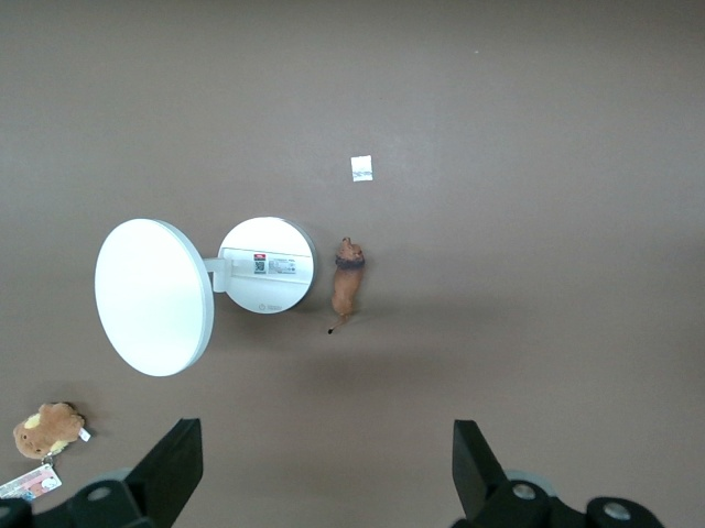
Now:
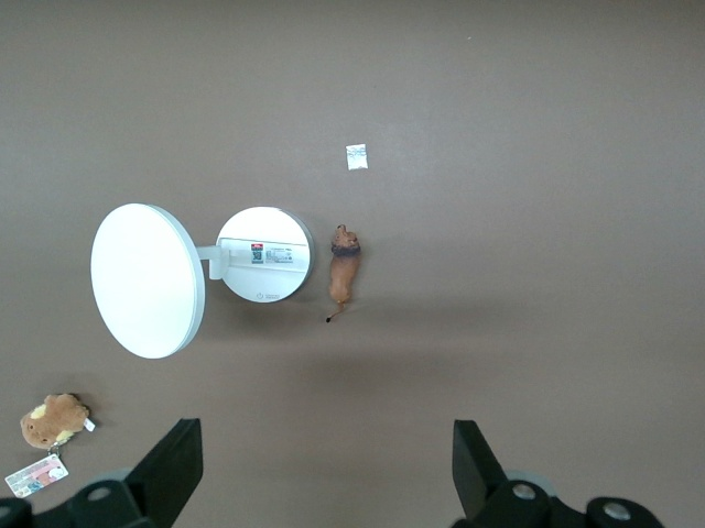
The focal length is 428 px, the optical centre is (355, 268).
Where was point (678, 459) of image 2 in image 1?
[675, 474]
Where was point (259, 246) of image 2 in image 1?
[262, 257]
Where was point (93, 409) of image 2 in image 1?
[88, 419]
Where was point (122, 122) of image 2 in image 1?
[124, 128]
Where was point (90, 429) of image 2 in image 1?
[86, 439]
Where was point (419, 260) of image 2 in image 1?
[422, 272]
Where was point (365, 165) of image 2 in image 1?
[370, 177]
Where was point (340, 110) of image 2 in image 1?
[346, 121]
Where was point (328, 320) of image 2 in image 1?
[330, 332]
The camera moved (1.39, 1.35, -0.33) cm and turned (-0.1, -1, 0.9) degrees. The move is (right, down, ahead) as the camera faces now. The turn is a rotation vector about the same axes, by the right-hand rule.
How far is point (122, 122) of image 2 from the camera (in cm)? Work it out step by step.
Same point in image 1: (124, 128)
Lens distortion: small
With the camera's turn undone = (124, 128) rotated by (0.1, 1, -0.9) degrees = (131, 132)
Parallax in y = 132 - 122 = 10 px
Pixels from centre = 132 - 268 = -136 px
Depth = (focal length * move down - pixels from centre * move ahead) / parallax = (428 * 1.35 - (-136) * (-0.33)) / 10 = (577.8 - 44.88) / 10 = 532.92 / 10 = 53.3 cm
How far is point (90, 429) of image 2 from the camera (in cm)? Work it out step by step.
Same point in image 1: (86, 439)
Lens distortion: small
With the camera's turn undone = (86, 439) rotated by (0.1, 1, -0.9) degrees = (99, 440)
Parallax in y = 440 - 429 = 11 px
Pixels from centre = 440 - 268 = 172 px
Depth = (focal length * move down - pixels from centre * move ahead) / parallax = (428 * 1.35 - 172 * (-0.33)) / 11 = (577.8 - (-56.76)) / 11 = 634.56 / 11 = 57.7 cm
